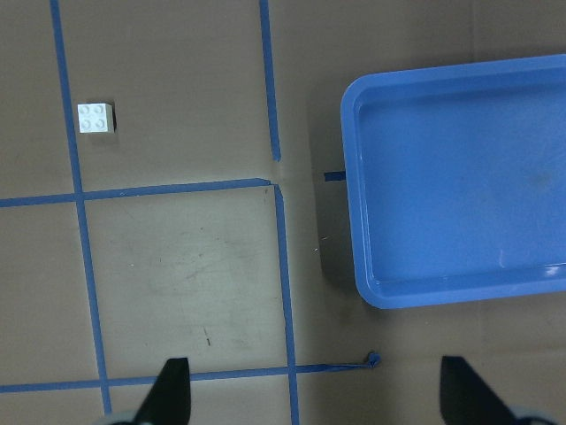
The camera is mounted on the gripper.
If the gripper moves 0.8m in the direction it points, is it still short of the white block, or not?
no

Horizontally speaking, is the white block right of the tool tip?
no

In image space from the wrist cam, does the gripper go up or down toward the white block?
up

